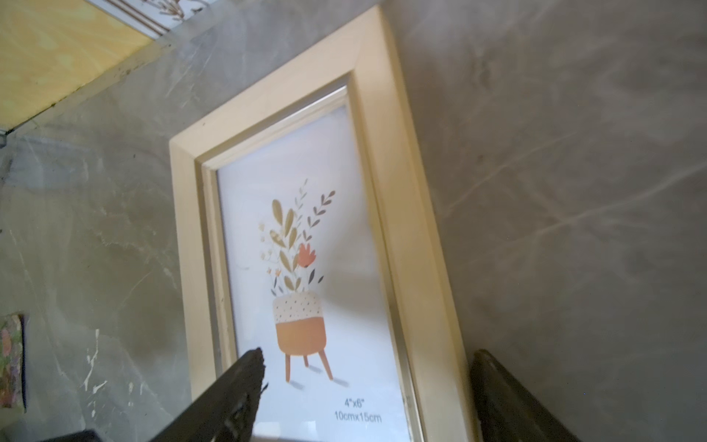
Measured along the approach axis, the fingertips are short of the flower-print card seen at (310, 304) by 1.5 in.
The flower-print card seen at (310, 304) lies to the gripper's left.
